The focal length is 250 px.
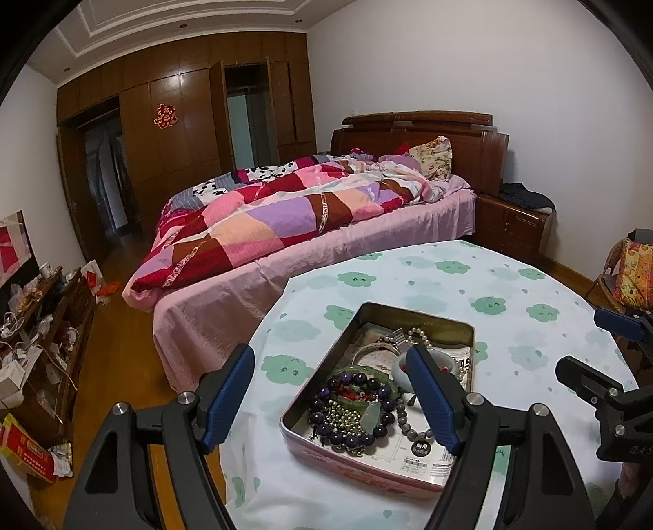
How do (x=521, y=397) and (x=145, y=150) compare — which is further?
(x=145, y=150)

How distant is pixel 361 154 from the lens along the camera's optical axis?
226.6cm

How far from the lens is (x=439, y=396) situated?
0.233 ft

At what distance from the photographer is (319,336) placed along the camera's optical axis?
0.323 meters

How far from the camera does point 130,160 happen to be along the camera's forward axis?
6.491 ft

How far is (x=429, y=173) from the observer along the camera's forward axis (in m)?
1.539

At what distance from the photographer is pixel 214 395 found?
0.072m

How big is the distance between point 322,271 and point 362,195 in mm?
829

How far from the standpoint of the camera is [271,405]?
236mm

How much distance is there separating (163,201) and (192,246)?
7.869 ft

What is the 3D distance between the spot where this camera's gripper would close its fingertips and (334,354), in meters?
0.141

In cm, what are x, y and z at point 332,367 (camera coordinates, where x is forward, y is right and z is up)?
(26.3, 0.3, -9.5)

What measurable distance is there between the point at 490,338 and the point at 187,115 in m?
3.392

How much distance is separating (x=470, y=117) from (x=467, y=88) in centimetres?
31.6

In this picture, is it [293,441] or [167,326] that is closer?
[293,441]

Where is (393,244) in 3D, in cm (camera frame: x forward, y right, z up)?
(111.9, 29.2, 16.6)

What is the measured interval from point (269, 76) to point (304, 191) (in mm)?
2532

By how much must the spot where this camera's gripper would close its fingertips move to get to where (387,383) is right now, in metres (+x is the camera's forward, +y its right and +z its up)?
(0.103, 0.058, -0.068)

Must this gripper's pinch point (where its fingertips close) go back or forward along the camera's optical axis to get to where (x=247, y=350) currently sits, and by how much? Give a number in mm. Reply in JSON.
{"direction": "back", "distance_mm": 28}

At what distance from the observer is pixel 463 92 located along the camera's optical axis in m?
1.369

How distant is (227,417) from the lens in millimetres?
74

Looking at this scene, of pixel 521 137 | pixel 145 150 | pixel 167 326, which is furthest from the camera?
pixel 145 150

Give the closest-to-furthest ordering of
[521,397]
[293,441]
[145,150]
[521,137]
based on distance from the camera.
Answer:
1. [293,441]
2. [521,397]
3. [521,137]
4. [145,150]

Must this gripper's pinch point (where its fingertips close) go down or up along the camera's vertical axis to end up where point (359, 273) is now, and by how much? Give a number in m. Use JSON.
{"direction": "up", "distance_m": 0.049}

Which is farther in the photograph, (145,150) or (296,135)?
(296,135)

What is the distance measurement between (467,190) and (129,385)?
93.52 inches

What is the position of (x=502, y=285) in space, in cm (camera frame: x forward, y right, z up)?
(37.5, 31.1, -0.8)
